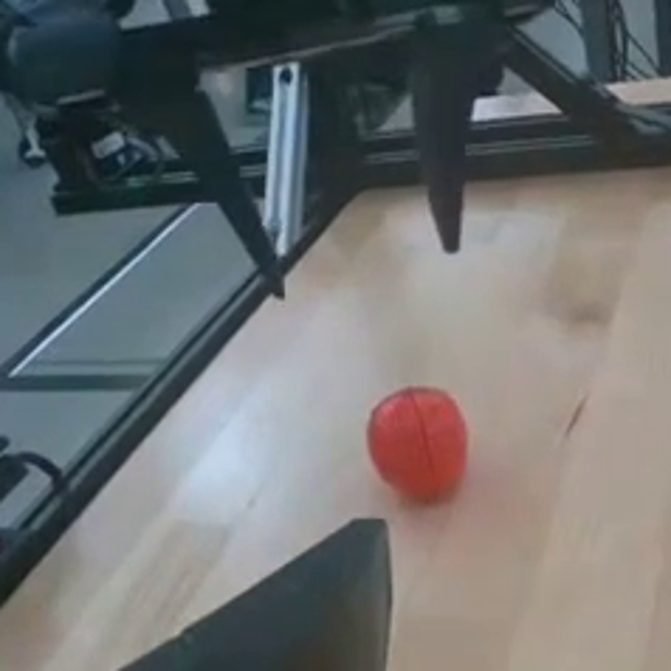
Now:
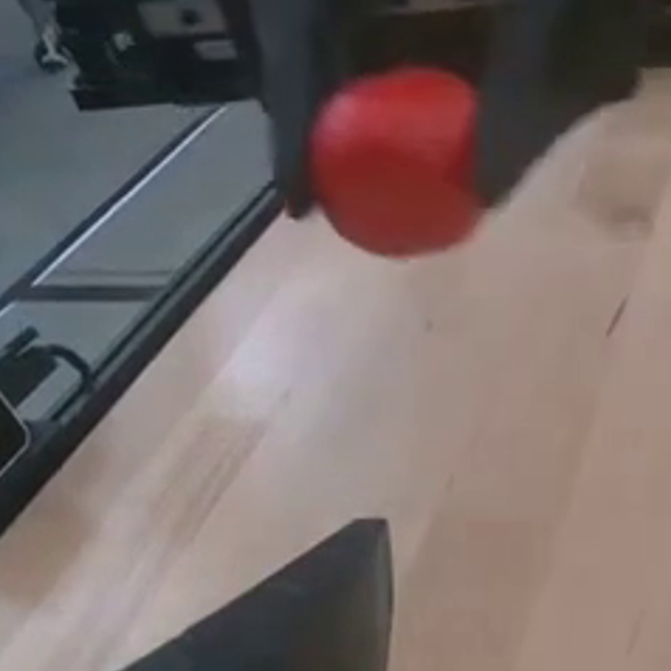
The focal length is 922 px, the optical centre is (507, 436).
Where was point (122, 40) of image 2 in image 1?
[100, 148]
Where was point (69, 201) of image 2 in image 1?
[48, 292]
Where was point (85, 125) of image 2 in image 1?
[63, 224]
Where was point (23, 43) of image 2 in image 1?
[8, 139]
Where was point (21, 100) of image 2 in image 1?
[3, 193]
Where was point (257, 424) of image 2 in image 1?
[224, 527]
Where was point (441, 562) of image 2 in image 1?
[404, 665]
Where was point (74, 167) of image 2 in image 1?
[54, 259]
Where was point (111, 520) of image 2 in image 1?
[78, 627]
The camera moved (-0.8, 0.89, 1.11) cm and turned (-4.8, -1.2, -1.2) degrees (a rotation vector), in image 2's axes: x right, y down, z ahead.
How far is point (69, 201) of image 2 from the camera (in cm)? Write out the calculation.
In image 1: (48, 292)
Lens distortion: small
Corrected for the turn = (48, 292) rotated by (4.8, 1.2, 1.2) degrees = (68, 204)
Parallax in y = 204 - 201 = 3 px, too small to triangulate
Depth by eye ≈ 285.1 cm
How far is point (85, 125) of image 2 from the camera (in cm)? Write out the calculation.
In image 1: (63, 224)
Lens distortion: small
Corrected for the turn = (63, 224) rotated by (4.8, 1.2, 1.2) degrees = (82, 134)
Parallax in y = 134 - 125 = 9 px, too small to triangulate
Depth by eye ≈ 335.0 cm
